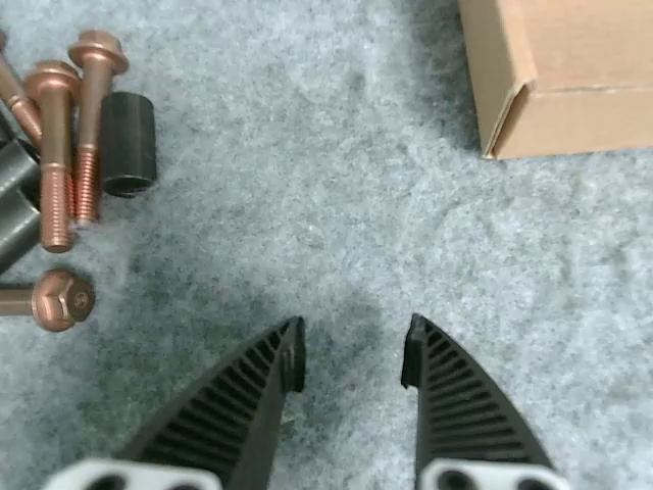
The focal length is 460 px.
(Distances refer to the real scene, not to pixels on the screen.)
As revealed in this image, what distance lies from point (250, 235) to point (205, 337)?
37mm

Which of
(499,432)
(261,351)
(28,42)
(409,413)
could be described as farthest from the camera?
(28,42)

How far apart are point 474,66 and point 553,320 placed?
8.6 cm

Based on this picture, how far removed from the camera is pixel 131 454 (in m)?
0.08

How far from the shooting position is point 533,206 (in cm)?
15.2

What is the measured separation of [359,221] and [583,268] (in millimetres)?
72

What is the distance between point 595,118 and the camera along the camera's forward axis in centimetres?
13.0

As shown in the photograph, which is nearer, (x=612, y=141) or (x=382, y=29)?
(x=612, y=141)

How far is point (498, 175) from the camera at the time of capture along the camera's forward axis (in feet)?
0.51

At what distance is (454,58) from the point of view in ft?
0.56

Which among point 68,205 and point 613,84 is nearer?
point 613,84

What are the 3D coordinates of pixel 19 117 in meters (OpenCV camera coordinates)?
(-0.116, -0.046, 0.168)

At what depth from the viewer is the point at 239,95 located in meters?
0.17

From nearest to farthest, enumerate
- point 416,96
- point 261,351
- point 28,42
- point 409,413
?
point 261,351, point 409,413, point 416,96, point 28,42

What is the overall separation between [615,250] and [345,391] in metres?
0.10

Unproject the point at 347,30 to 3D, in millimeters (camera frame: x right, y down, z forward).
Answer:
(4, -82, 177)

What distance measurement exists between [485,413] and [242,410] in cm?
4.8

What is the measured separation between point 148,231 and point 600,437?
15.7cm

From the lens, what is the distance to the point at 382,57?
172 mm

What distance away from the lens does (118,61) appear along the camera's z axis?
17.4 centimetres

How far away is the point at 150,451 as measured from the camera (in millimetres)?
79

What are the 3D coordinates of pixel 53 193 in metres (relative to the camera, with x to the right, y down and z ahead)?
(-0.093, -0.017, 0.151)

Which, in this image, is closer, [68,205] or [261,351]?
[261,351]
